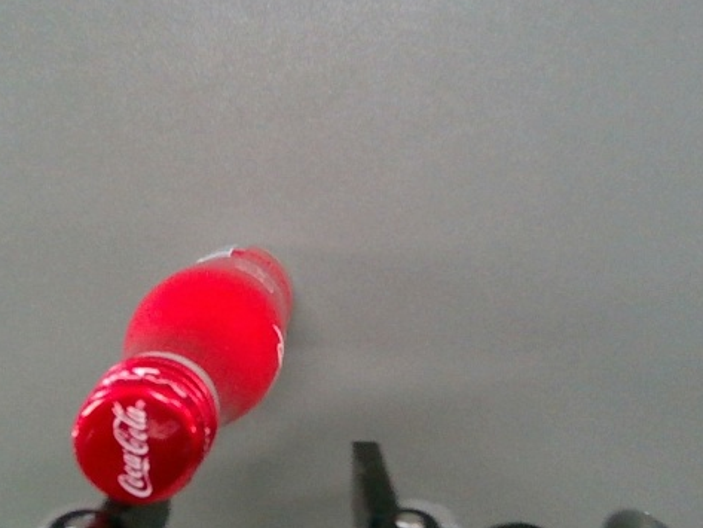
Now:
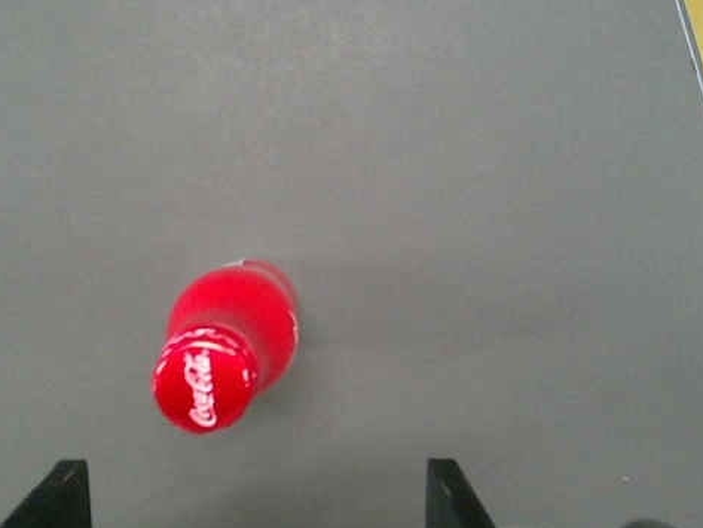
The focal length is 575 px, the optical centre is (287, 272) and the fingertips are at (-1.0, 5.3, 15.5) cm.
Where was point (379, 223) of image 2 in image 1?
[392, 213]
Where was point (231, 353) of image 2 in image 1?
[175, 404]
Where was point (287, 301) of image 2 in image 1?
[275, 305]
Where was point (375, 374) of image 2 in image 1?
[374, 379]
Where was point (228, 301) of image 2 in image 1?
[190, 320]
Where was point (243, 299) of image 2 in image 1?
[210, 317]
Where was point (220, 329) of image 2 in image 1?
[168, 367]
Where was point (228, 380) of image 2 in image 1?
[169, 440]
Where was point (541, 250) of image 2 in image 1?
[568, 253]
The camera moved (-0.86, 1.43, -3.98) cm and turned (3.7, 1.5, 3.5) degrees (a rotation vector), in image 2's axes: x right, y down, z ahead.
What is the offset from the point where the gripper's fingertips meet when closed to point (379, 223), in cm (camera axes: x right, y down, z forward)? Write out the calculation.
Match in image 1: (392, 213)
Lens distortion: small
Without the rotation = (392, 213) rotated by (-3.7, -1.5, -3.5) degrees = (373, 245)
Parallax in y = 245 − 223 = 22 px
Pixels from centre = 245 − 272 = -27 px
Depth = (focal length × move down − pixels from centre × move ahead) / parallax = (575 × 1.43 − (-27) × (-3.98)) / 22 = (822.25 − 107.46) / 22 = 714.79 / 22 = 32.5 cm
Right of the camera = (x − centre x) × depth / focal length = (379 − 287) × 32.5 / 575 = 5.2 cm
Down from the camera = (y − centre y) × depth / focal length = (223 − 272) × 32.5 / 575 = -2.8 cm
From the fingertips = (right, down, depth) − fingertips = (5.2, -2.8, 32.5) − (-1.0, 5.3, 15.5) = (6.2, -8.1, 17.0) cm
Between the fingers? no
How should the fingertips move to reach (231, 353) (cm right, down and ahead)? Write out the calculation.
Match in image 1: (175, 404)
Lens distortion: small
Without the rotation = (175, 404) rotated by (-3.7, -1.5, -3.5) degrees = (167, 452)
Parallax in y = 452 − 353 = 99 px
Pixels from centre = 452 − 272 = 180 px
Depth = (focal length × move down − pixels from centre × move ahead) / parallax = (575 × 1.43 − 180 × (-3.98)) / 99 = (822.25 − (-716.4)) / 99 = 1538.65 / 99 = 15.5 cm
Right of the camera = (x − centre x) × depth / focal length = (231 − 287) × 15.5 / 575 = -1.5 cm
Down from the camera = (y − centre y) × depth / focal length = (353 − 272) × 15.5 / 575 = 2.2 cm
From the fingertips = (right, down, depth) − fingertips = (-1.5, 2.2, 15.5) − (-1.0, 5.3, 15.5) = (-0.5, -3.1, 0.0) cm
Between the fingers? no
